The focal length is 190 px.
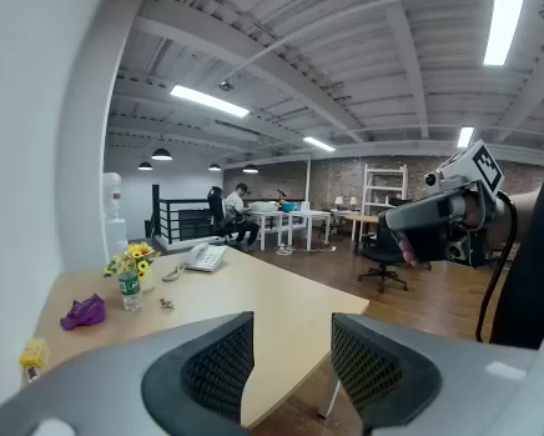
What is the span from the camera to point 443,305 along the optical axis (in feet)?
5.347

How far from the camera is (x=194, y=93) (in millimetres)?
2101

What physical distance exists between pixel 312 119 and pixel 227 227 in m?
3.039

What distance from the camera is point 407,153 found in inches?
155.79

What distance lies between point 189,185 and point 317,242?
4028 millimetres

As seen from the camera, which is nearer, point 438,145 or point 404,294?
point 404,294

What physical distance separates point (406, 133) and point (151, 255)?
5.324 meters

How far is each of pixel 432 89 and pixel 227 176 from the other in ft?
17.717

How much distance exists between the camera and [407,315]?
1576 millimetres

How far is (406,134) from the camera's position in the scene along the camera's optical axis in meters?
3.814

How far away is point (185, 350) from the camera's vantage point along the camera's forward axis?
0.055 metres

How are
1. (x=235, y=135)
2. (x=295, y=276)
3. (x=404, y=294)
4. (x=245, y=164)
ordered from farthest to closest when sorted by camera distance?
1. (x=245, y=164)
2. (x=235, y=135)
3. (x=404, y=294)
4. (x=295, y=276)

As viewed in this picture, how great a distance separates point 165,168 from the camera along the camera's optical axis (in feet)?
16.709

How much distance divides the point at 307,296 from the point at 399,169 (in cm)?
490.5

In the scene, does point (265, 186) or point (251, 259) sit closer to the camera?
point (251, 259)

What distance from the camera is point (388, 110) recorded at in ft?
9.934

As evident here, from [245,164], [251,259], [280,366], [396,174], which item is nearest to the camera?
[280,366]

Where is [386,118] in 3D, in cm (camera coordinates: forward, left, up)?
(335.1, -238.1, 216.9)

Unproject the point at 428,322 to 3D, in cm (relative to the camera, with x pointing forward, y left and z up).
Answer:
(139.2, -158.9, -107.4)

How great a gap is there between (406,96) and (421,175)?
2.281 m

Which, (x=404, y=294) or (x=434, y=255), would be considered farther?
(x=404, y=294)

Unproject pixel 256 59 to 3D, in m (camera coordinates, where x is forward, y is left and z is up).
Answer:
(1.877, 0.217, 1.874)

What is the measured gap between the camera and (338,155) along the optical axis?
5131 millimetres
